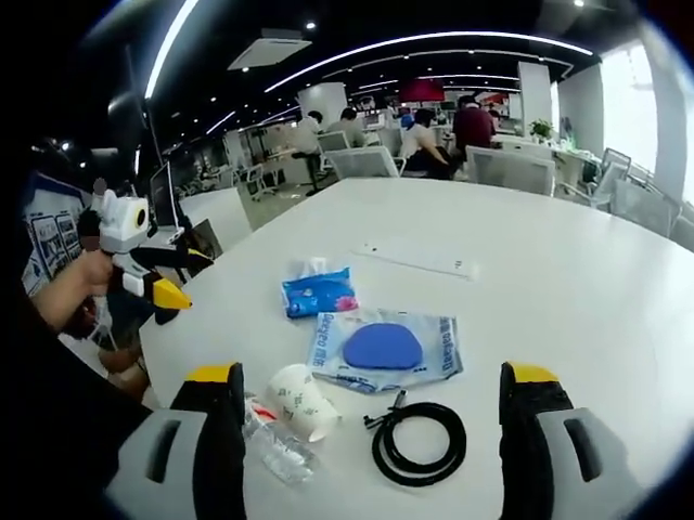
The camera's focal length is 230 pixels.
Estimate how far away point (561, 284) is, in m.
0.356
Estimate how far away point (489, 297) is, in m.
0.379
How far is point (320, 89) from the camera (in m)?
4.037
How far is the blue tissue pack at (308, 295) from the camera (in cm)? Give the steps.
Physical span ≈ 12.9 cm
Edges: (284, 301), (351, 287)
Span in the image = √((351 - 284)² + (301 - 287)²) = 68 px
Depth = focal length · physical span / span in the image = 230 · 12.9 / 68 = 43.6 cm
